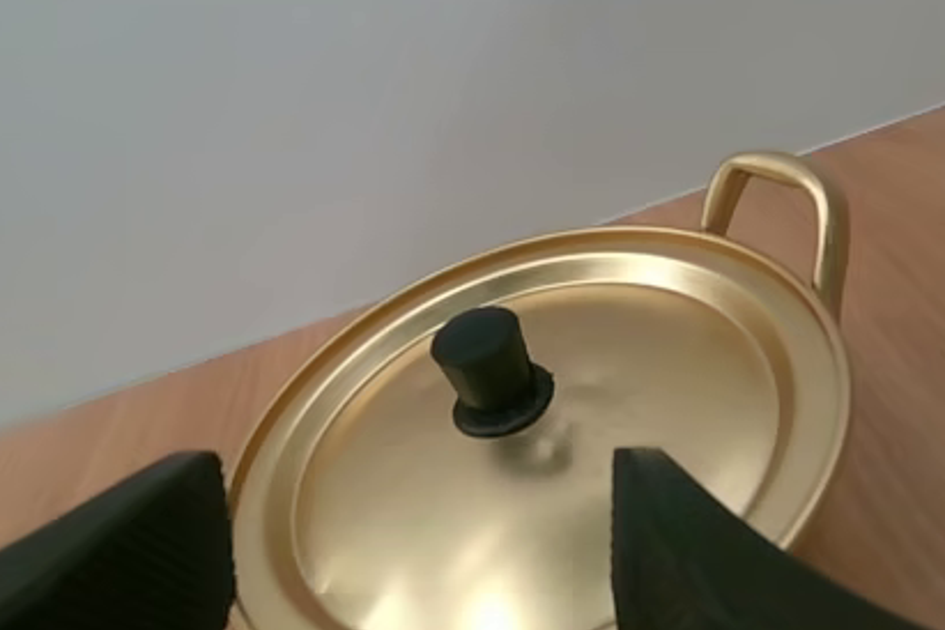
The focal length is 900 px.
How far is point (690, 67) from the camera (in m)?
0.41
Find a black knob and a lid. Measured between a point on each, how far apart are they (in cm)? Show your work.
Black knob: at (481, 355), depth ≈ 21.8 cm
Lid: at (424, 479), depth ≈ 22.6 cm
Difference in the image plane ≈ 3.6 cm
Depth difference = 22.6 − 21.8 = 0.8 cm
Straight-line distance = √(difference in the image plane² + depth difference²) = √(3.6² + 0.8²) = 3.7 cm
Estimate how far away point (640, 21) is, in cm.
39.6
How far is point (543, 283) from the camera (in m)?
0.29
